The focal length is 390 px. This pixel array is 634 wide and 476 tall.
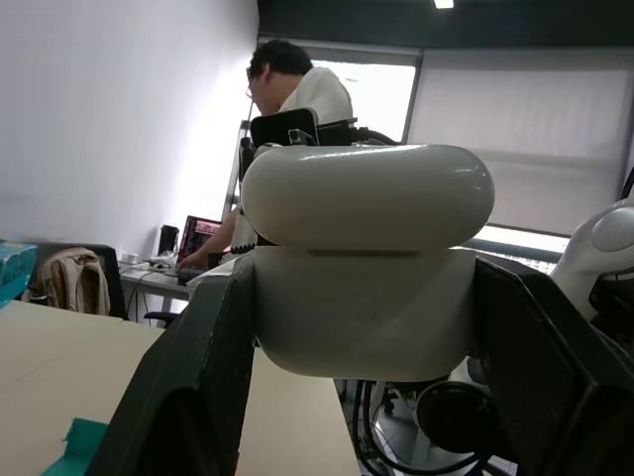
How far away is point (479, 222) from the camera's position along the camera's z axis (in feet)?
0.260

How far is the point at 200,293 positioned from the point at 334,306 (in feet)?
0.100

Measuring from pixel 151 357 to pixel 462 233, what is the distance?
0.207 feet

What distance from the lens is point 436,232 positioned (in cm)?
8.0

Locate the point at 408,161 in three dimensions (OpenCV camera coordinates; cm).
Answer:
(1.9, -1.6, 8.0)

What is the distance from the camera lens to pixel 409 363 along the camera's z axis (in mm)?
88

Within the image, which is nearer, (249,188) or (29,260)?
(249,188)

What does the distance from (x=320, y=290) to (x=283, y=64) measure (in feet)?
3.688

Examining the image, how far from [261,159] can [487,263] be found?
5.6cm

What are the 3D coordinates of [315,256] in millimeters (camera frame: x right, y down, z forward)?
(0, 3, 92)

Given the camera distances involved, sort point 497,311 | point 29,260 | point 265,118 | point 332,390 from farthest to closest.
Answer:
1. point 29,260
2. point 332,390
3. point 265,118
4. point 497,311

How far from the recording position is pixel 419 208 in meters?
0.078

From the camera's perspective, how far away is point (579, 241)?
0.952 ft

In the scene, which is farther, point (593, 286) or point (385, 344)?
point (593, 286)

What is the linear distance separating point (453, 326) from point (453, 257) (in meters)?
0.016

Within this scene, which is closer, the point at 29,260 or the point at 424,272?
the point at 424,272

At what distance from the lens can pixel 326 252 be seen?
91mm

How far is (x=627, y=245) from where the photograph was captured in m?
0.260

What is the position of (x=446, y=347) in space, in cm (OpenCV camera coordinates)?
(3.0, 2.4, 8.7)

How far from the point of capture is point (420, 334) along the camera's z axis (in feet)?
0.287

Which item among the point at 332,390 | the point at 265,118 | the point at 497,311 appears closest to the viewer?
the point at 497,311

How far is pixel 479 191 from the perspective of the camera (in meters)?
0.077
